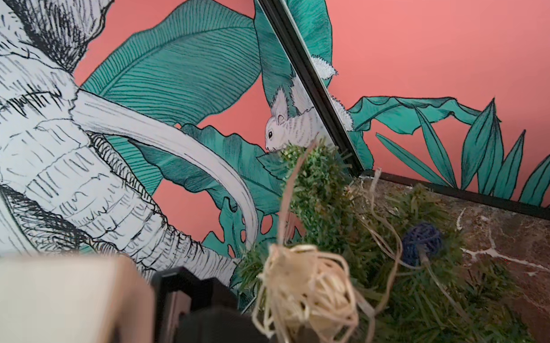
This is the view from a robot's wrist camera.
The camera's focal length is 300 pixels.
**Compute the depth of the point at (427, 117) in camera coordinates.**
553 millimeters

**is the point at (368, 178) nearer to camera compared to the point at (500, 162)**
No

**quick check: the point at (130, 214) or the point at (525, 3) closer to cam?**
The point at (525, 3)

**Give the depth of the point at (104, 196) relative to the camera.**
548 millimeters

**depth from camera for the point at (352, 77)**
634 millimeters

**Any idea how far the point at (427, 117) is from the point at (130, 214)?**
582 millimeters

